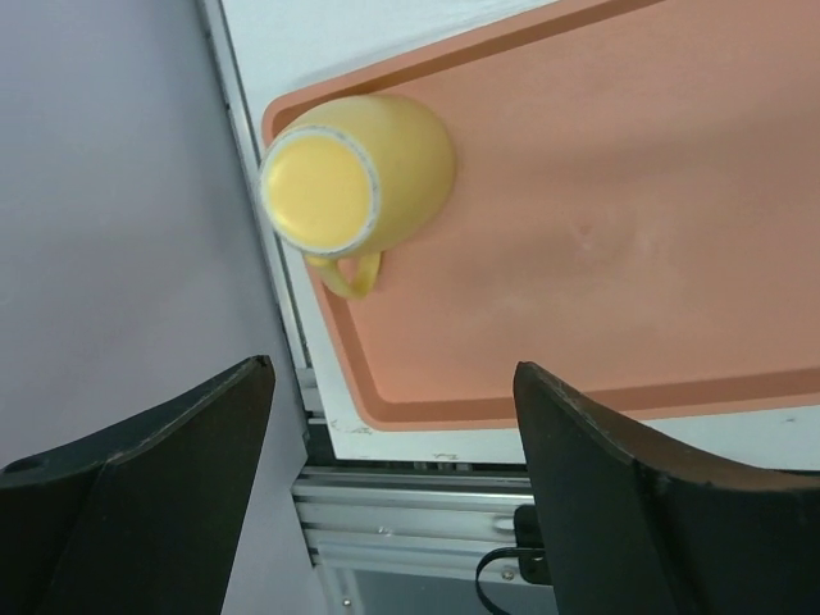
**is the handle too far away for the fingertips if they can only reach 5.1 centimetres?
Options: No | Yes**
Yes

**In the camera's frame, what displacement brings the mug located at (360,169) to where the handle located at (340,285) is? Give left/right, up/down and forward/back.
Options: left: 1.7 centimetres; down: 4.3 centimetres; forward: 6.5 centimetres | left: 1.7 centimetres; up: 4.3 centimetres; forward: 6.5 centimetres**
left: 1.7 centimetres; down: 4.3 centimetres; forward: 6.5 centimetres

